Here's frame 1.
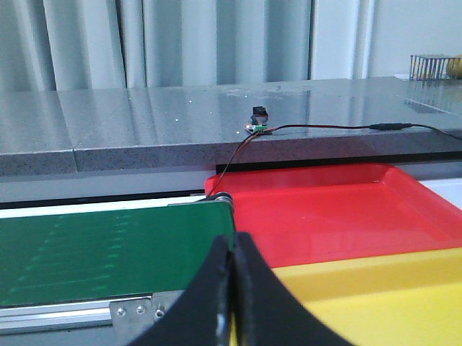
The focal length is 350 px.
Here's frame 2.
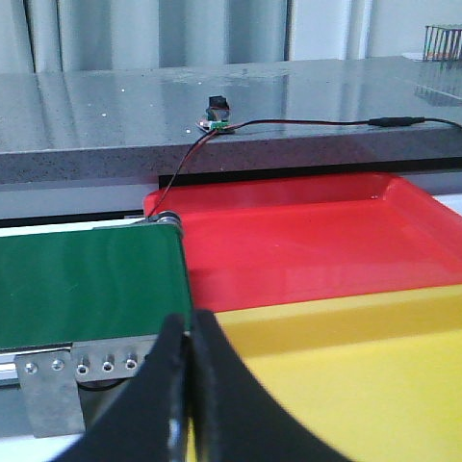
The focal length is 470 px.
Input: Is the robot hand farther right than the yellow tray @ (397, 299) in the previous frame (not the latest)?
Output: Nope.
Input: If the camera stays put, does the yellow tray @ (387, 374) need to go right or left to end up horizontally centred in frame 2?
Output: Left.
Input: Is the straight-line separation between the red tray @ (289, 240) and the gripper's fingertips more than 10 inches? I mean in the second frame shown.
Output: Yep.
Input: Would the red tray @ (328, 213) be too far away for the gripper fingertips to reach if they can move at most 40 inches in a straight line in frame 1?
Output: Nope.
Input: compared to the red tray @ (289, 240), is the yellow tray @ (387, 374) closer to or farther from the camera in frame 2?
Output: Closer.
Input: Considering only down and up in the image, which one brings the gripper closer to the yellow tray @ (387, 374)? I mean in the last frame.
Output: Down.
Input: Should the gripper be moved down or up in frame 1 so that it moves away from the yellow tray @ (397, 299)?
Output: Up.
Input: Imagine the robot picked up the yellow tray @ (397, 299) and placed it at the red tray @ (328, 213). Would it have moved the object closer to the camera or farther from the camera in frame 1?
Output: Farther.
